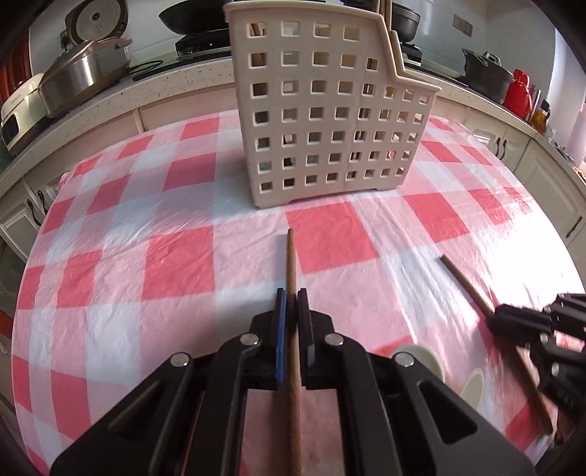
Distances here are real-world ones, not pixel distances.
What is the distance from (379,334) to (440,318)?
0.048 m

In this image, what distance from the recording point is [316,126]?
13.0cm

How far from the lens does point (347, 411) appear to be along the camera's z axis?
4.6cm

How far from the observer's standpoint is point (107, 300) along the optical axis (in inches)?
4.88

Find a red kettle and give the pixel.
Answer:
[519,91]

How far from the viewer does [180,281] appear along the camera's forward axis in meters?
0.139

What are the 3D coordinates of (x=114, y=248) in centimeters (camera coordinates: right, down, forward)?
(-15.6, 0.6, 15.3)

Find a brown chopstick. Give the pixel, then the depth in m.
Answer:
(290,256), 0.149 m

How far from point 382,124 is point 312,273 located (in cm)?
11.6

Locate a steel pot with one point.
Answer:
(80, 76)

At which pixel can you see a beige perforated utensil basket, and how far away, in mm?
[325,121], 129 mm

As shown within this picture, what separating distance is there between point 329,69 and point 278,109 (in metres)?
0.039

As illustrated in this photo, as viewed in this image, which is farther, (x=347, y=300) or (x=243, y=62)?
(x=347, y=300)

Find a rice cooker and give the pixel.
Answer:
(95, 26)

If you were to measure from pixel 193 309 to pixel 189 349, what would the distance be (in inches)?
1.00

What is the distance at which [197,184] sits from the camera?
20.1 cm

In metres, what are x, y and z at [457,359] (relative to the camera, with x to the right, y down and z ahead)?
(0.108, 0.077, 0.104)

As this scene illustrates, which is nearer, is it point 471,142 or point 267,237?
point 267,237

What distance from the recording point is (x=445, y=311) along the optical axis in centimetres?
12.5

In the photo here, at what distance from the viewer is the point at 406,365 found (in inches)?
2.36

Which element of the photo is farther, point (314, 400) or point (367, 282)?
point (367, 282)

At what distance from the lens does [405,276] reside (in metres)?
0.143
